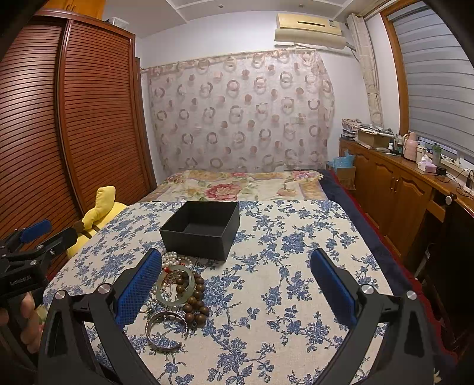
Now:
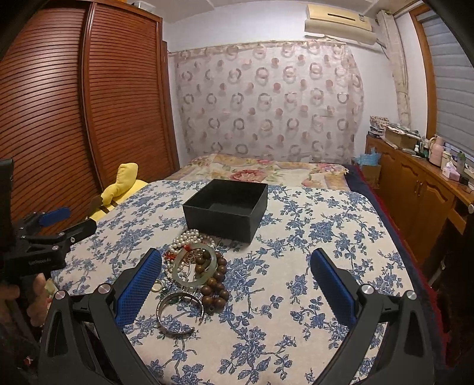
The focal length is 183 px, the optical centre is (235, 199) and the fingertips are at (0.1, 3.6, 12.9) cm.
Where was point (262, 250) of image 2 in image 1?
[236, 266]
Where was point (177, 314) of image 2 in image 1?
[164, 331]
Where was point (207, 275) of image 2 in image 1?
[187, 294]
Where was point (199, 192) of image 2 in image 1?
[174, 215]
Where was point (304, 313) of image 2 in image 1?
[280, 322]
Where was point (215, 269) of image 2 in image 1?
[194, 288]
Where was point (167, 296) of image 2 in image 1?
[154, 316]
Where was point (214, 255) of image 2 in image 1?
[191, 275]
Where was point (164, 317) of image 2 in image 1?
[153, 335]
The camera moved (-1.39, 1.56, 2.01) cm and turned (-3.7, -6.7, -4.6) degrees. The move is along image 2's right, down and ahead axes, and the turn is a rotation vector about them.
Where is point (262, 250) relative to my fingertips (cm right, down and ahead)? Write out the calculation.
In image 1: (236, 266)
Lens distortion: small
With the camera's turn undone = (236, 266) rotated by (3.7, 6.7, 4.6) degrees = (252, 254)
Shift in x = 252 - 262 = -10 px
Pixels from centre = 252 - 235 = 17 px
Depth = (focal length * move right - pixels from centre * move ahead) / shift = (183 * (-1.39) - 17 * 2.01) / (-10) = (-254.37 - 34.17) / (-10) = -288.54 / (-10) = 28.9 cm
Right of the camera ~ 4.2 cm
Down from the camera ~ 8.2 cm
From the fingertips = (right, down, depth) - fingertips = (4.2, 8.2, 28.9) - (0.1, 3.6, 12.9) = (4.1, 4.6, 16.0) cm
Between the fingers? no
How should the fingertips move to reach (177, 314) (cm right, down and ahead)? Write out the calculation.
In image 1: (164, 331)
Lens distortion: too large to triangulate
Estimated depth ~ 19.1 cm
Right of the camera ~ -7.5 cm
Down from the camera ~ 14.6 cm
From the fingertips = (right, down, depth) - fingertips = (-7.5, 14.6, 19.1) - (0.1, 3.6, 12.9) = (-7.6, 11.0, 6.2) cm
Between the fingers? no
